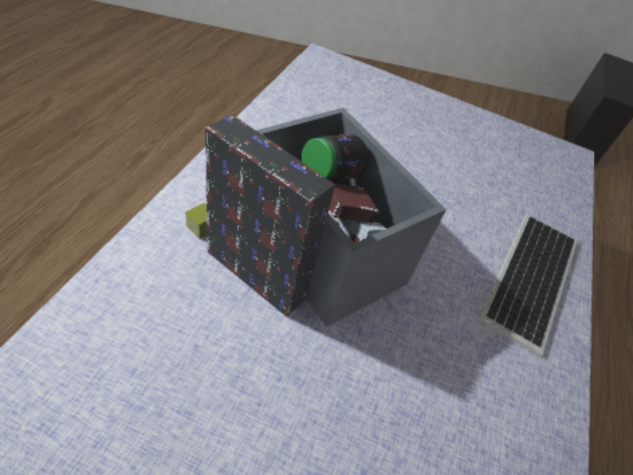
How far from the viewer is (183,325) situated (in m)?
0.831

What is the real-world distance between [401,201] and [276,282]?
0.874ft

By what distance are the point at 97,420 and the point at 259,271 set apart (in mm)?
325

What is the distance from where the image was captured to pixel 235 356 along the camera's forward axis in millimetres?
810

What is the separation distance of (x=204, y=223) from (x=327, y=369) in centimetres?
35.9

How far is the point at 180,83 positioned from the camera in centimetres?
267.7

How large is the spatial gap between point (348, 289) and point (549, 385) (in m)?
0.417

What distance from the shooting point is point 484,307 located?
3.078ft

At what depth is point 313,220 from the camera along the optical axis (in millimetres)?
691

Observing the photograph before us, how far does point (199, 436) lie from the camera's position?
0.722 metres

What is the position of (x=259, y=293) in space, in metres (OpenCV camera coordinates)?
(-0.104, 0.101, 0.888)

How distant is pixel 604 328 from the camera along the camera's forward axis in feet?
6.713

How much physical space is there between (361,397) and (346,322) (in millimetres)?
140

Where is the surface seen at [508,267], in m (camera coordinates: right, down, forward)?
(0.409, 0.064, 1.012)

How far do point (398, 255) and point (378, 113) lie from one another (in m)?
0.633

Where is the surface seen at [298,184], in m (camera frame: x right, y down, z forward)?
(-0.025, -0.073, 0.665)

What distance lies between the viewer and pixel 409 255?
0.854 meters

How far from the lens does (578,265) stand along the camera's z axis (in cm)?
107.4
